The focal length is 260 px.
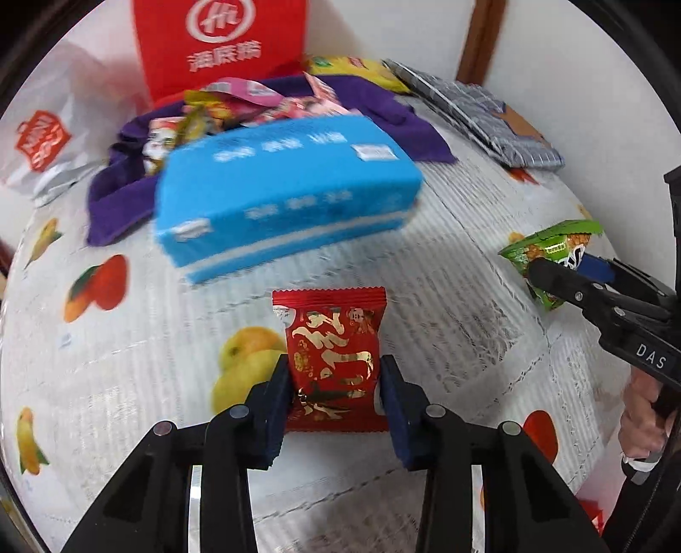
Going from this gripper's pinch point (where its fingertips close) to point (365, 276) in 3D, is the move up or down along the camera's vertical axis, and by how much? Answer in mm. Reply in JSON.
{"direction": "up", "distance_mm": 47}

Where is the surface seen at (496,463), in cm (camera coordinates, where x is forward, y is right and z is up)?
(5.5, 4.8, -5.0)

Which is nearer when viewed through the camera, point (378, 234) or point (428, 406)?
point (428, 406)

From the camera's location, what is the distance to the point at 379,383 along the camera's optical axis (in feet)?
0.349

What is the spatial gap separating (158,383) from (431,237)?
214mm

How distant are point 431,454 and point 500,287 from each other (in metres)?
0.157

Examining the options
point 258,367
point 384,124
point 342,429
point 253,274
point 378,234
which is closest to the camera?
point 342,429

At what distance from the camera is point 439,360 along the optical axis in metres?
0.142

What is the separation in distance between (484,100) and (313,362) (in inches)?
24.13

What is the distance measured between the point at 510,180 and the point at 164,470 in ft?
1.265

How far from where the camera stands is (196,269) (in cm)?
13.9

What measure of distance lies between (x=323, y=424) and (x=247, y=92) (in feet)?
0.988

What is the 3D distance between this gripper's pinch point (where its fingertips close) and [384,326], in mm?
39

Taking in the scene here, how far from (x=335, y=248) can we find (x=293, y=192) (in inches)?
2.38

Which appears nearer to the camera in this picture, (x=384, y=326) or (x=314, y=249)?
(x=384, y=326)

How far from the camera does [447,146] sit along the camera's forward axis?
0.246 meters

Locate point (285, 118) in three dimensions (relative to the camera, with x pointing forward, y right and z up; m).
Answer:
(0.220, -0.052, 0.181)

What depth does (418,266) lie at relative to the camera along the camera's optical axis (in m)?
0.175

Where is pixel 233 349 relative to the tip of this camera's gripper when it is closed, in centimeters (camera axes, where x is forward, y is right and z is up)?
(0.7, -5.7, 0.4)

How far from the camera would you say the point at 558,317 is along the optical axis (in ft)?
0.534

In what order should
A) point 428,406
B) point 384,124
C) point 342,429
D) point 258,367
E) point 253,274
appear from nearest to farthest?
point 428,406, point 342,429, point 258,367, point 253,274, point 384,124

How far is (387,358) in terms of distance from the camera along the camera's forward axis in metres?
0.111

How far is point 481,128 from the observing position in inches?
10.21

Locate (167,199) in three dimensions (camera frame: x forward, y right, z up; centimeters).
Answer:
(11.2, -9.0, 5.1)

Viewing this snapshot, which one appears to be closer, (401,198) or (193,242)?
(193,242)

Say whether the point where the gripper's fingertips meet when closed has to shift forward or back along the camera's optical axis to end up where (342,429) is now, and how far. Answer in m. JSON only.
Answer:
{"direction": "back", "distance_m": 0.023}

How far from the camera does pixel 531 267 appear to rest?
129 millimetres
